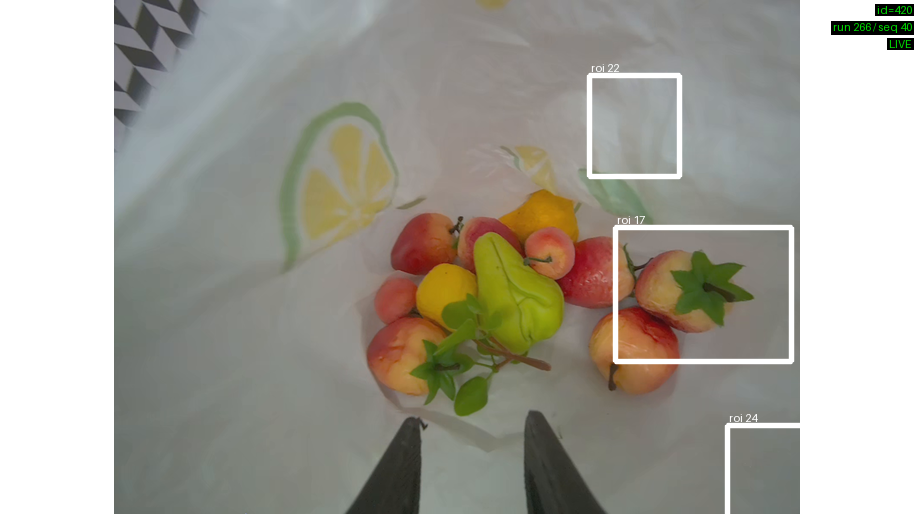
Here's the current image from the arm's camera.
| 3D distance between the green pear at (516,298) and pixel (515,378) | 7.0cm |
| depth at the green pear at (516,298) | 19.9cm |
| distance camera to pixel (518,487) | 18.8cm |
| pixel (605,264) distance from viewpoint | 22.8cm |
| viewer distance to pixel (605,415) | 21.2cm |
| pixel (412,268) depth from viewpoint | 27.1cm |
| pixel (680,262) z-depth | 21.6cm |
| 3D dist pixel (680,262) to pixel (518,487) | 18.3cm |
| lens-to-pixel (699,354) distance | 23.3cm |
